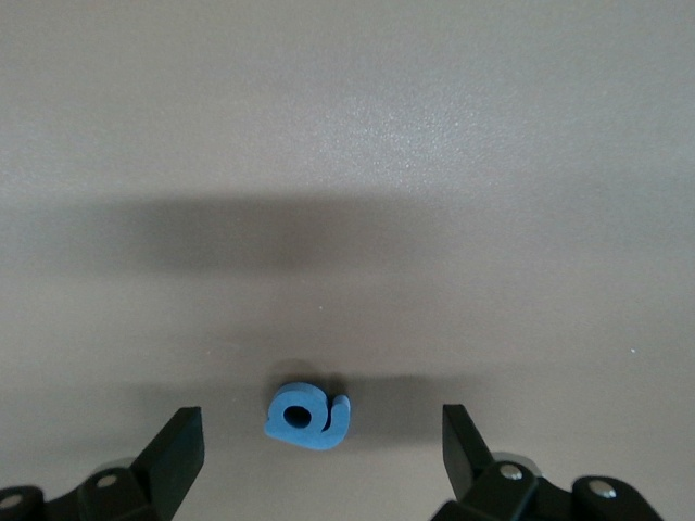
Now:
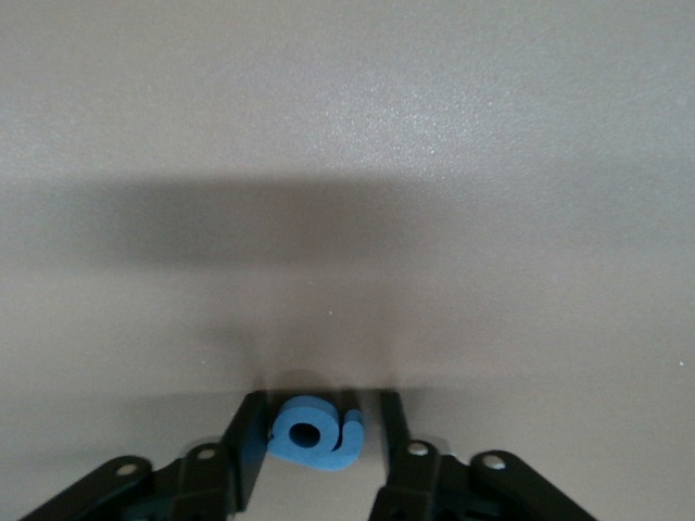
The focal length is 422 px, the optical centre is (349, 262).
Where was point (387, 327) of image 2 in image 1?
[370, 320]
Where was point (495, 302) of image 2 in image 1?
[466, 297]
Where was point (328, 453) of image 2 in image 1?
[318, 433]
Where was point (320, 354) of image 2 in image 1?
[312, 345]
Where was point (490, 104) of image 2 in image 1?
[456, 124]
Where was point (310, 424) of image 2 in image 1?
[302, 407]
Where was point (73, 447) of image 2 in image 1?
[92, 430]
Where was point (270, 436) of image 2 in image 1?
[267, 418]
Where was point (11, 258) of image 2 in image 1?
[40, 262]
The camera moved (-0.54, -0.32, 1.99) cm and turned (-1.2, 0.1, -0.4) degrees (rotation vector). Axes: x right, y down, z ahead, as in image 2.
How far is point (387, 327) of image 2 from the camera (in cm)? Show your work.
Match in image 1: (370, 320)
Lens distortion: small
Without the rotation = (370, 320) rotated by (1.2, -0.1, 0.4) degrees = (369, 311)
Shift in x = 369 - 387 = -18 px
Pixels from centre = 369 - 349 = 20 px
Depth = (focal length * move right - pixels from centre * move ahead) / shift = (422 * (-0.54) - 20 * 1.99) / (-18) = (-227.88 - 39.8) / (-18) = -267.68 / (-18) = 14.9 cm
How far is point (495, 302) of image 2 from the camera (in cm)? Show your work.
Match in image 1: (466, 297)
Lens distortion: small
Without the rotation = (466, 297) rotated by (1.2, -0.1, 0.4) degrees = (465, 289)
Shift in x = 465 - 495 = -30 px
Pixels from centre = 465 - 349 = 116 px
Depth = (focal length * move right - pixels from centre * move ahead) / shift = (422 * (-0.54) - 116 * 1.99) / (-30) = (-227.88 - 230.84) / (-30) = -458.72 / (-30) = 15.3 cm
